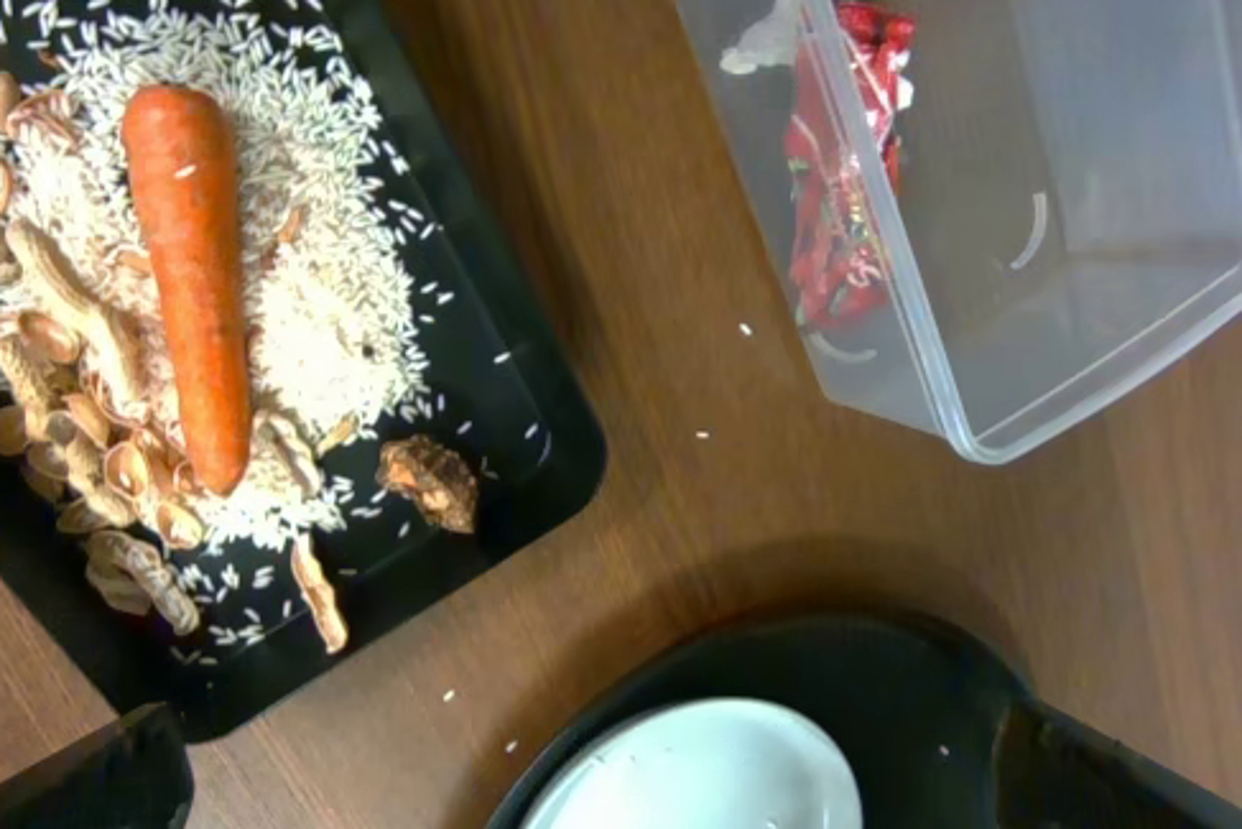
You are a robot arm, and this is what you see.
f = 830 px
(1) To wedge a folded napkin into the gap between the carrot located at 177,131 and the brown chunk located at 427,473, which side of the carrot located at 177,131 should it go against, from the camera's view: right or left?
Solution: right
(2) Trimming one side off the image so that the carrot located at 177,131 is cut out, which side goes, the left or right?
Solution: left
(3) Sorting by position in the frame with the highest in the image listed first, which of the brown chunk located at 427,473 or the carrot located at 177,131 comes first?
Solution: the carrot
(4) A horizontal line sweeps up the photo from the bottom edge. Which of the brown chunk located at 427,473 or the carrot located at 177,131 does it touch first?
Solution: the brown chunk
